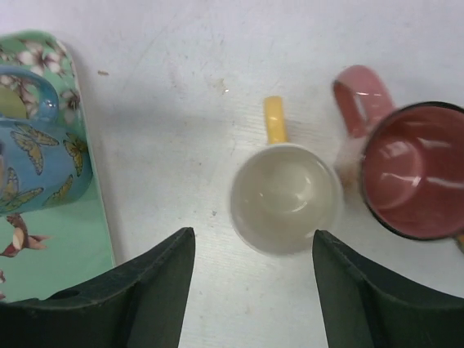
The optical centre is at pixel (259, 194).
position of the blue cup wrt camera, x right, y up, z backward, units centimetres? (-17.9, 1.9, -26.7)
